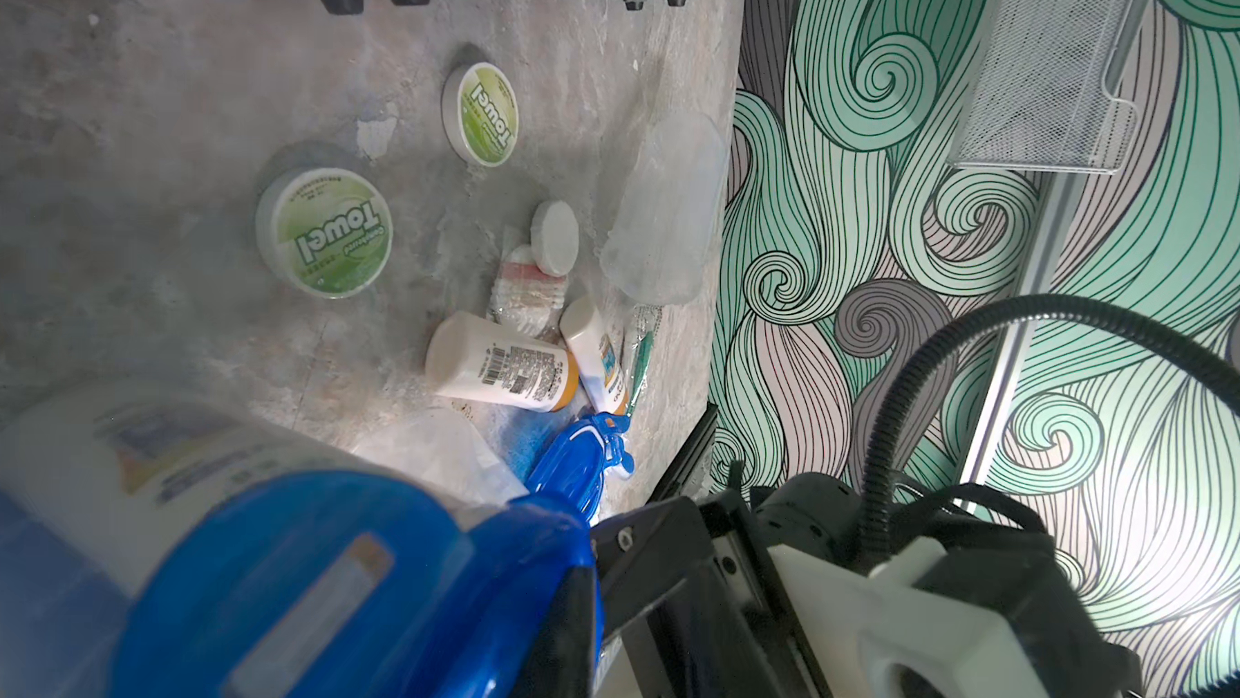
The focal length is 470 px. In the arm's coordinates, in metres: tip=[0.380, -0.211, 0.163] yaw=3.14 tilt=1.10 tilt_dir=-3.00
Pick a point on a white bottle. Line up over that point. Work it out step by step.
White bottle: at (486, 364)
Spot straight below the gripper: (237, 400)
Gap right in the image ~ 0.092 m
Gap up in the image ~ -0.021 m (measured in the arm's xy plane; from this camera angle, the point appears above the landing spot)
Image right, in the arm's axes = (cos(yaw), sin(yaw)) = (cos(3.14), sin(3.14)) = (-1.000, 0.002)
Image up, in the arm's axes = (-sin(yaw), cos(yaw)) = (-0.002, -1.000)
Move = gap right * image right + gap up * image up = 0.092 * (-1.000, 0.002) + (-0.021) * (-0.002, -1.000) = (-0.092, 0.021) m
Target = tip + move = (0.380, -0.211) + (-0.092, 0.021) = (0.288, -0.190) m
Length of the move = sqrt((-0.092)**2 + 0.021**2) = 0.094 m
Lined up to begin with (within 0.02 m)? 0.094 >= 0.02, so no
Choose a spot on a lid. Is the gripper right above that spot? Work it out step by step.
Lid: at (556, 234)
Spot straight below the gripper: (237, 400)
Gap right in the image ~ 0.173 m
Gap up in the image ~ 0.027 m
Image right, in the arm's axes = (cos(yaw), sin(yaw)) = (cos(3.14), sin(3.14)) = (-1.000, 0.002)
Image up, in the arm's axes = (-sin(yaw), cos(yaw)) = (-0.002, -1.000)
Move = gap right * image right + gap up * image up = 0.173 * (-1.000, 0.002) + 0.027 * (-0.002, -1.000) = (-0.173, -0.027) m
Target = tip + move = (0.380, -0.211) + (-0.173, -0.027) = (0.207, -0.238) m
Length of the move = sqrt((-0.173)**2 + (-0.027)**2) = 0.175 m
Lined up (within 0.02 m)? 0.175 >= 0.02, so no
